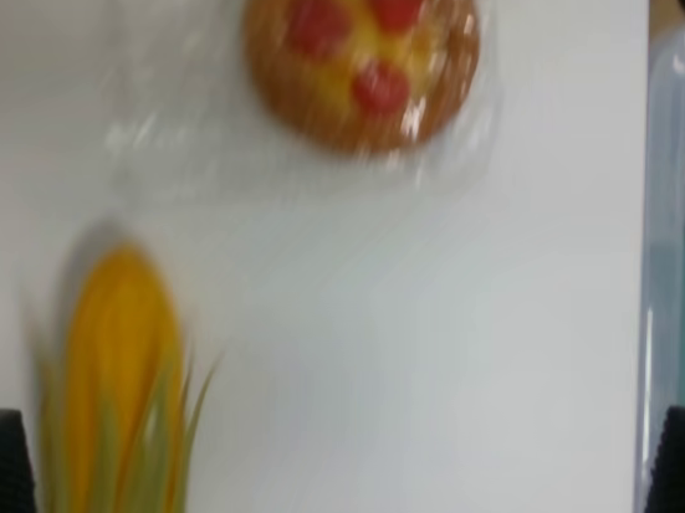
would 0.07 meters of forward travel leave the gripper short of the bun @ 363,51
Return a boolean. true
